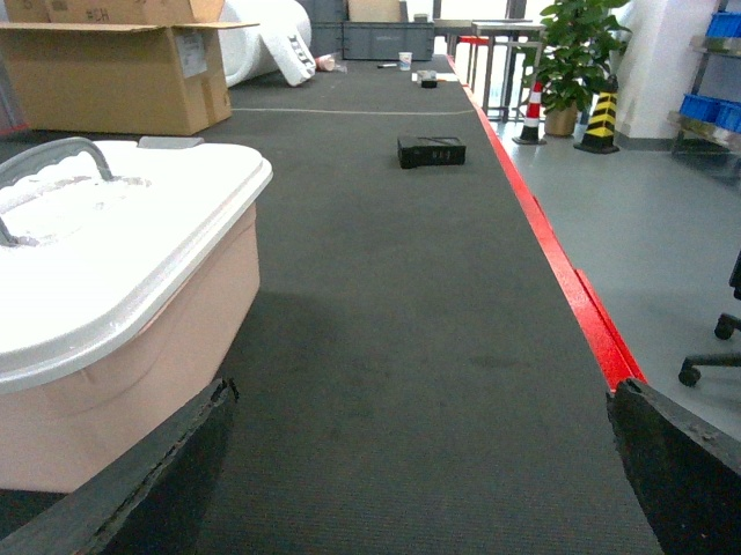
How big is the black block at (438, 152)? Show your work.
Real size ≈ 14.7 cm
Endpoints: (397, 152), (466, 152)
Size in the image = 466 − 397 = 69 px
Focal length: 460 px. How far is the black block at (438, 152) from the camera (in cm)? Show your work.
Distance from the camera = focal length × real size / size in the image = 460 × 14.7 / 69 = 98.0 cm
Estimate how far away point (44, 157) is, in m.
0.324
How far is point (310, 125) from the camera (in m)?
1.297
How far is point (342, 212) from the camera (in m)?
0.761
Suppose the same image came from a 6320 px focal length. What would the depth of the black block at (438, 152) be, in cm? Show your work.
Distance from the camera = focal length × real size / size in the image = 6320 × 14.7 / 69 = 1346.4 cm
